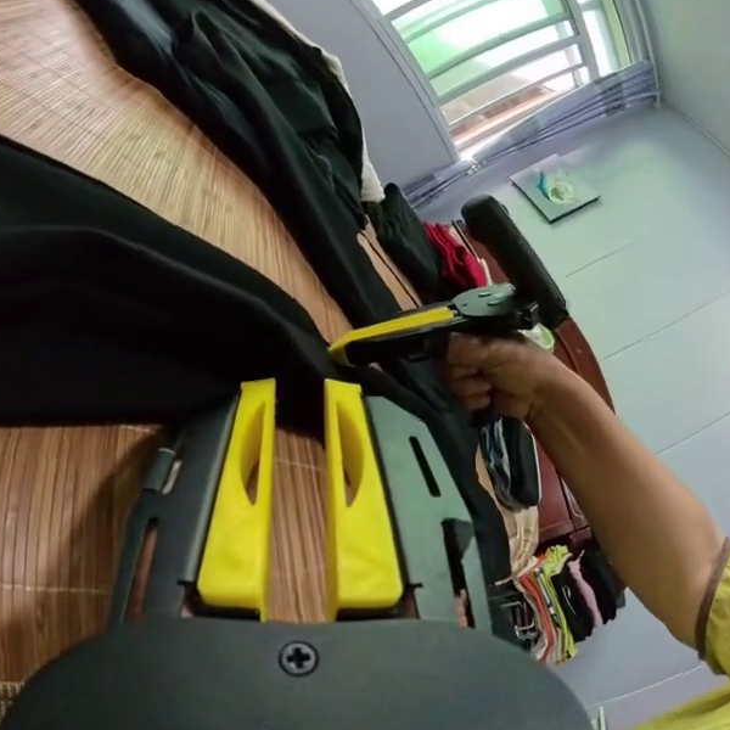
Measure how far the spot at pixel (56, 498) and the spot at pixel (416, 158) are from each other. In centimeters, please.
It's about 384.0 centimeters.
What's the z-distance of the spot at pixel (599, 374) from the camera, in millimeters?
Somewhere near 2161 millimeters.
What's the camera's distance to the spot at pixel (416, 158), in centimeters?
Estimated at 320.0 centimeters.
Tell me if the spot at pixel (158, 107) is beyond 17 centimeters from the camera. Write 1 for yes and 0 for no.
1
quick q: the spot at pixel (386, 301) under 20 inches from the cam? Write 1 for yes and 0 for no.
0
